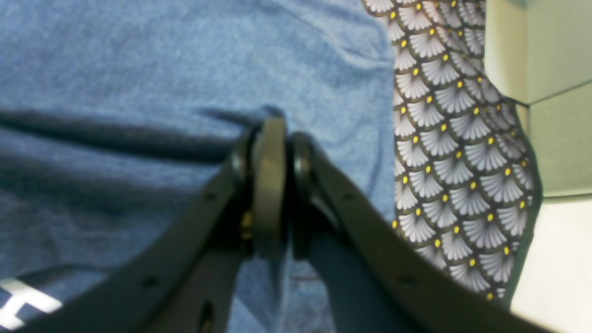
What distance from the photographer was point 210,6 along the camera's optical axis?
0.244 meters

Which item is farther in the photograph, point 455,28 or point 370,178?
point 455,28

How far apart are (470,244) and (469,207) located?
3.1 centimetres

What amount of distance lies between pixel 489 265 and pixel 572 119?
16.9 centimetres

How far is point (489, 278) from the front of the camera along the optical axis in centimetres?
25.9

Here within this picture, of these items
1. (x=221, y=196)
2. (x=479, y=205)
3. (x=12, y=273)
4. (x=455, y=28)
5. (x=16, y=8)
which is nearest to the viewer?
(x=221, y=196)

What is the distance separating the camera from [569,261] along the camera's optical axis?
0.327m

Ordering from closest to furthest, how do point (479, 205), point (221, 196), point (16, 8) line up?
point (221, 196) → point (16, 8) → point (479, 205)

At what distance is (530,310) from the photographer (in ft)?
0.954

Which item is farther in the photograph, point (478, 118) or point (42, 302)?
point (478, 118)

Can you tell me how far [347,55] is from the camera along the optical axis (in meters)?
0.275

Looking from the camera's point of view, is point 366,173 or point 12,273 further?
point 366,173

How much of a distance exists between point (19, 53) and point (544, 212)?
0.464 metres

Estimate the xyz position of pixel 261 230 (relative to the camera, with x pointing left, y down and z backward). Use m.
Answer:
(0.010, 0.018, -0.090)

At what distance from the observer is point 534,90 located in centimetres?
35.0

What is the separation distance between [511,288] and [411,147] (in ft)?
0.457

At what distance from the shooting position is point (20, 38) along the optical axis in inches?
7.50

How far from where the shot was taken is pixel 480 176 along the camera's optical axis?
0.273 meters

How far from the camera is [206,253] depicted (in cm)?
6.8

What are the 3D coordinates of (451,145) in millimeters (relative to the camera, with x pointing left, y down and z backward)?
(-136, -18, -283)

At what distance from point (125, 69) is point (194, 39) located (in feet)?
0.178

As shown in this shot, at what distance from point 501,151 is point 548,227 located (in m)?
0.126

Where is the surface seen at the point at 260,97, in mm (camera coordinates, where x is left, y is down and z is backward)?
(27, -53, -241)
